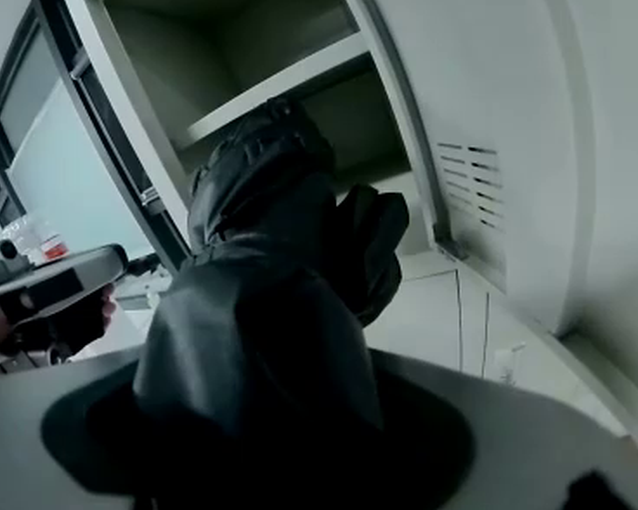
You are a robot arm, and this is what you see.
Input: The open locker at pixel x=215, y=32 is how far from the camera (centimeters)? Reply in plain English.
Output: From where the picture was taken, the open locker at pixel x=215, y=32 is about 45.8 centimetres away.
Input: Please estimate how far the open locker at pixel x=215, y=32 lies from the spot at pixel x=460, y=30. Use centimeters. Reply in plain English.
Output: The actual distance between the open locker at pixel x=215, y=32 and the spot at pixel x=460, y=30 is close to 63.0 centimetres.
Input: Estimate how far from the lens the spot at pixel x=427, y=245 is. Use centimeters. Reply in plain English.
Output: The spot at pixel x=427, y=245 has a depth from the camera of 27.1 centimetres.
Input: the spot at pixel x=312, y=30 or the spot at pixel x=413, y=209 nearer to camera
Reply in plain English.
Output: The spot at pixel x=312, y=30 and the spot at pixel x=413, y=209 differ in depth, and the closer of them is the spot at pixel x=413, y=209.
Input: How far into the scene is the spot at pixel x=65, y=115, counting from the camera (centimeters)? Reply in plain English.
Output: The distance between the camera and the spot at pixel x=65, y=115 comes out to 93.5 centimetres.
